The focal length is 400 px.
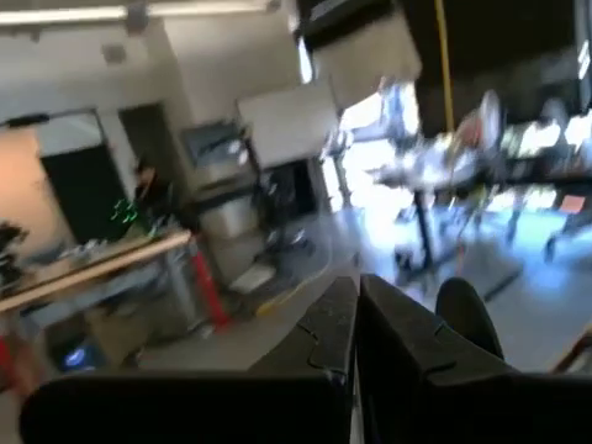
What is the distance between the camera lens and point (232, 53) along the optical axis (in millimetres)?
4989

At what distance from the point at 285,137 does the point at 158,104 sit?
5.348 ft

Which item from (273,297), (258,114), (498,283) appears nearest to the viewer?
(498,283)

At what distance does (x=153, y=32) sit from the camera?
15.422 ft

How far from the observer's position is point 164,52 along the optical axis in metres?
4.76

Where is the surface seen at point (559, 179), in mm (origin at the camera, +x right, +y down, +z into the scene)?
(1365, -221, 1977)

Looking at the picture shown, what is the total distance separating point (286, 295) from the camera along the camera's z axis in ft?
12.31

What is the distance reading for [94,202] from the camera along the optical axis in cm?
341.0

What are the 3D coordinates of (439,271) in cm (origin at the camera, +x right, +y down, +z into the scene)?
(123.3, 42.9, 334.4)

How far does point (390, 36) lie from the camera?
394.7 centimetres

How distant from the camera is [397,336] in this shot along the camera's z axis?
0.07 metres

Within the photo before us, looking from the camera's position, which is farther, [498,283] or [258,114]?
[258,114]

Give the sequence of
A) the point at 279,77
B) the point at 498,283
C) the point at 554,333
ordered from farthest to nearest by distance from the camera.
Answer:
the point at 279,77 > the point at 498,283 > the point at 554,333

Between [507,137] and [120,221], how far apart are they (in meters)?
3.37

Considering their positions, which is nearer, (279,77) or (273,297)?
(273,297)

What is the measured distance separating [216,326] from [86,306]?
1.05 meters

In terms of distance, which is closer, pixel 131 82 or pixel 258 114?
pixel 258 114

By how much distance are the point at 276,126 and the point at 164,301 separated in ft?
6.85

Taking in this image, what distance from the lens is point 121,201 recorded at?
3.54 meters

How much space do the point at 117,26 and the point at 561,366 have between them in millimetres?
5217

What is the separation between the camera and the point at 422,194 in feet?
9.10

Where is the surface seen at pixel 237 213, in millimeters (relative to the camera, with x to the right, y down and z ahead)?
(-681, -93, 4739)

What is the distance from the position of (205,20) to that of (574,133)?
4141mm
